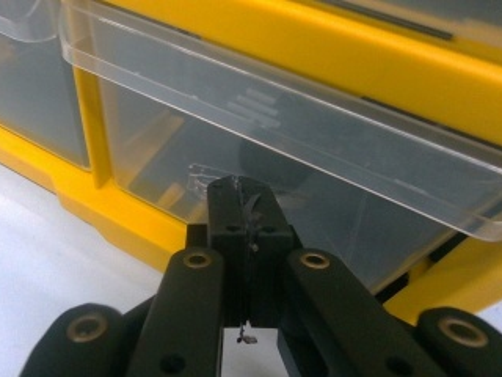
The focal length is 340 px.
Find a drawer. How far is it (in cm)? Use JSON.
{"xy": [383, 183], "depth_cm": 7.4}
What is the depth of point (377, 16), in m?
0.063
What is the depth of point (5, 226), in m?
0.161
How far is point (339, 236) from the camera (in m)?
0.105
